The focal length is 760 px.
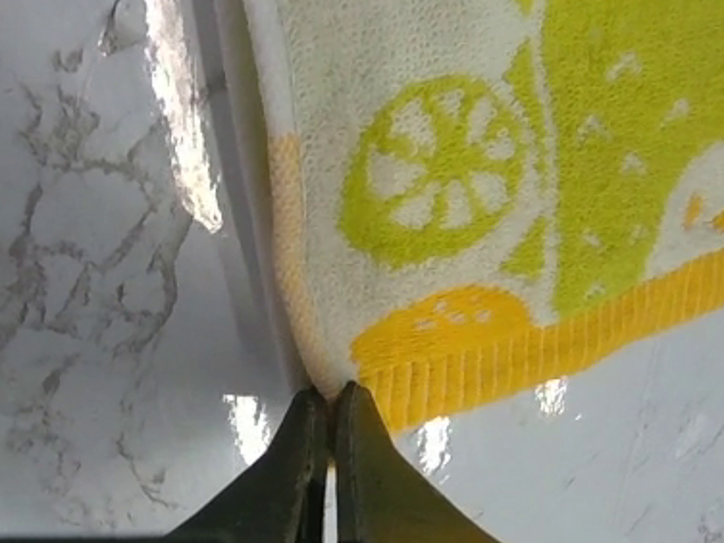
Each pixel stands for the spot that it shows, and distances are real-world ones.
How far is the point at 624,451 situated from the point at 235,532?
0.19m

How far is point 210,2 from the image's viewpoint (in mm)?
109

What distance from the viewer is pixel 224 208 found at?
0.411 feet

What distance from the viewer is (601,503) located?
0.25m

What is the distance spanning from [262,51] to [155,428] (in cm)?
7.1

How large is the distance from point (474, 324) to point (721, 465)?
17.7 centimetres

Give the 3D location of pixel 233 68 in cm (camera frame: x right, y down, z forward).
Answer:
(-1.9, -3.1, 11.5)

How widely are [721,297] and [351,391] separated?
0.13m

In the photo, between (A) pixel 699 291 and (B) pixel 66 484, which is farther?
(A) pixel 699 291

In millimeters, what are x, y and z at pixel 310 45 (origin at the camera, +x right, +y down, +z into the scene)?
(-8, -35, 119)

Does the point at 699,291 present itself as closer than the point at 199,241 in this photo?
No

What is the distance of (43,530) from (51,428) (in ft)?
0.08

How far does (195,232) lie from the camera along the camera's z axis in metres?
0.12

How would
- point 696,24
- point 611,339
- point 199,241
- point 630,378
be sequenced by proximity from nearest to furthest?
point 199,241 < point 696,24 < point 611,339 < point 630,378

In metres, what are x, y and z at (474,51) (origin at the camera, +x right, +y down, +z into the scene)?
(0.019, -0.038, 0.134)

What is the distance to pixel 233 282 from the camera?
133 millimetres

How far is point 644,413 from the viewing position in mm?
236

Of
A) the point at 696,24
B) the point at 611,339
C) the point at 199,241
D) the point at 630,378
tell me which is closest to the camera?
the point at 199,241

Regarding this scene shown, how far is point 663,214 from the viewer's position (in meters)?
0.18

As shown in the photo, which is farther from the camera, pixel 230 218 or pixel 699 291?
pixel 699 291

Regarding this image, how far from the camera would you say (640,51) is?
15.5 centimetres

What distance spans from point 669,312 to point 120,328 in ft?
0.49

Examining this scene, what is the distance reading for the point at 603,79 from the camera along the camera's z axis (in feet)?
0.50
